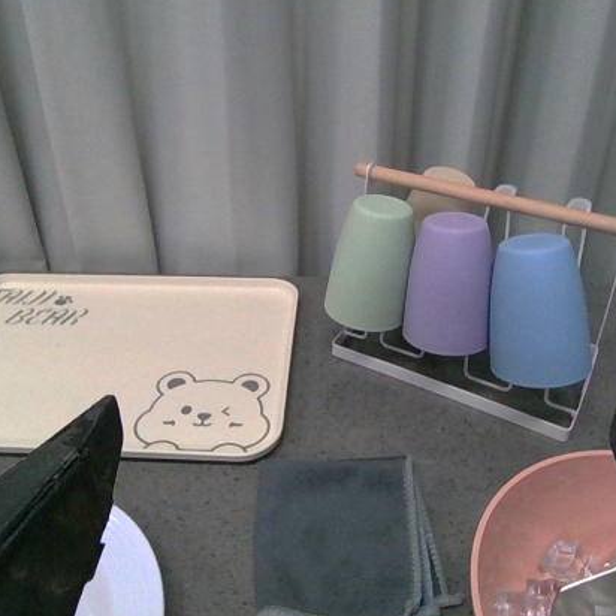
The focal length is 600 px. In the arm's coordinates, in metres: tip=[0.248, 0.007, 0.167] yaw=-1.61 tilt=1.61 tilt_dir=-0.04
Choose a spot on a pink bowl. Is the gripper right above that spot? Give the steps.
Pink bowl: pixel (541, 543)
Going straight down, the gripper lands: below the picture
Error right in the picture ≈ 0.130 m
Error up in the picture ≈ 0.166 m
Picture right, in the arm's axes = (cos(yaw), sin(yaw)) = (cos(-1.61), sin(-1.61)) = (-0.039, -0.999)
Picture up, in the arm's axes = (-sin(yaw), cos(yaw)) = (0.999, -0.039)
Move = error right × picture right + error up × picture up = 0.130 × (-0.039, -0.999) + 0.166 × (0.999, -0.039) = (0.161, -0.136) m
Target = tip + move = (0.248, 0.007) + (0.161, -0.136) = (0.409, -0.129) m
Distance to move = √(0.161² + (-0.136)²) = 0.211 m
Lined up (within 0.02 m)? 0.211 ≥ 0.02, so no
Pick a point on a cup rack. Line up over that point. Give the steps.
Cup rack: pixel (530, 202)
Going straight down, the gripper lands: below the picture
Error right in the picture ≈ 0.175 m
Error up in the picture ≈ 0.388 m
Picture right, in the arm's axes = (cos(yaw), sin(yaw)) = (cos(-1.61), sin(-1.61)) = (-0.039, -0.999)
Picture up, in the arm's axes = (-sin(yaw), cos(yaw)) = (0.999, -0.039)
Move = error right × picture right + error up × picture up = 0.175 × (-0.039, -0.999) + 0.388 × (0.999, -0.039) = (0.381, -0.190) m
Target = tip + move = (0.248, 0.007) + (0.381, -0.190) = (0.629, -0.183) m
Distance to move = √(0.381² + (-0.190)²) = 0.426 m
Lined up already (within 0.02 m)? 0.426 ≥ 0.02, so no
